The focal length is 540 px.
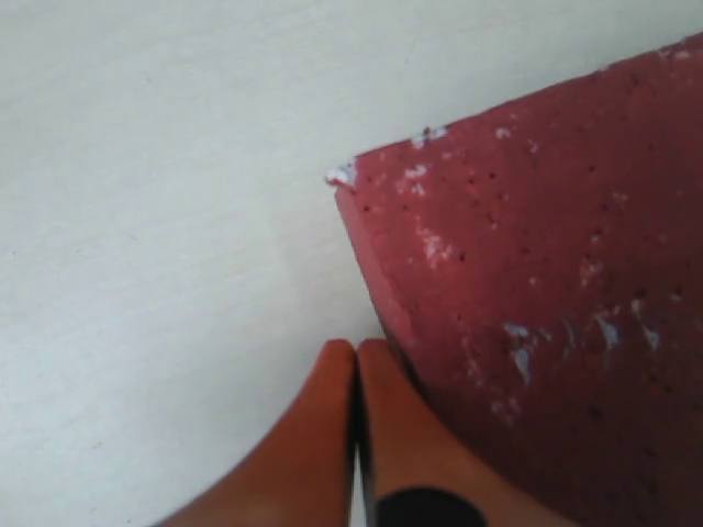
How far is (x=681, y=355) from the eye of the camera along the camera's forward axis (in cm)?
9.8

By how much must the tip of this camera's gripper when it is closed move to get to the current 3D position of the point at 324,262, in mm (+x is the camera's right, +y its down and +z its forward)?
(-8, -25, 27)

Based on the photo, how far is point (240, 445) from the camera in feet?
0.467

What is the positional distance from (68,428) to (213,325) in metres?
0.045

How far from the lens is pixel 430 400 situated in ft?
0.327

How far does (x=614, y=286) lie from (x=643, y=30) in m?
0.095

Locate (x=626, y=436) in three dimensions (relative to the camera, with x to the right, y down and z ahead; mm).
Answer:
(49, 35, 97)

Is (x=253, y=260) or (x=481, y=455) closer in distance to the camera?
(x=481, y=455)

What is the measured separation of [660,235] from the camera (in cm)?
10.1

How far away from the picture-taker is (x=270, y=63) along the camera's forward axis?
15.1cm

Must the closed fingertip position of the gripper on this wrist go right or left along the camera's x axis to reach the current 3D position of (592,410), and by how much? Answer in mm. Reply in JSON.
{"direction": "right", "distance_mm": 42}

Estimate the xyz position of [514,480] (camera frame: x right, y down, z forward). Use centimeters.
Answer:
(2.9, 4.3, 9.7)

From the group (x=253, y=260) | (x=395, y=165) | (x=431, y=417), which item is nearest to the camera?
(x=431, y=417)

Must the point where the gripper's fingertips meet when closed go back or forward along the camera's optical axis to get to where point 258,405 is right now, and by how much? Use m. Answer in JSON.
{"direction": "forward", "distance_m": 0.024}

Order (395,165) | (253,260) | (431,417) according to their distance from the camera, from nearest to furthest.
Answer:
1. (431,417)
2. (395,165)
3. (253,260)

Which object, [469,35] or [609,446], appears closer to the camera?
[609,446]

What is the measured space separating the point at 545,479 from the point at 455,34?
11.6 centimetres

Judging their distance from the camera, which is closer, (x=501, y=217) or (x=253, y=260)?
(x=501, y=217)

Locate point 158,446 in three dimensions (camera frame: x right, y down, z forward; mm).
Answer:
(-50, 54, 142)

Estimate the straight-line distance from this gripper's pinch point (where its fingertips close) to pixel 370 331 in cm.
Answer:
2.8

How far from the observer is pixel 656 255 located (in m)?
0.101

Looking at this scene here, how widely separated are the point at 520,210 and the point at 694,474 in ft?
0.183

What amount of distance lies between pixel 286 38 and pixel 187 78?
29 millimetres

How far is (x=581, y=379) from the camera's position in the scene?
98 mm

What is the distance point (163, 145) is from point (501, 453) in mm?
113

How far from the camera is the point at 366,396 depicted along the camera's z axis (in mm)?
91

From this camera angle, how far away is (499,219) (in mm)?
102
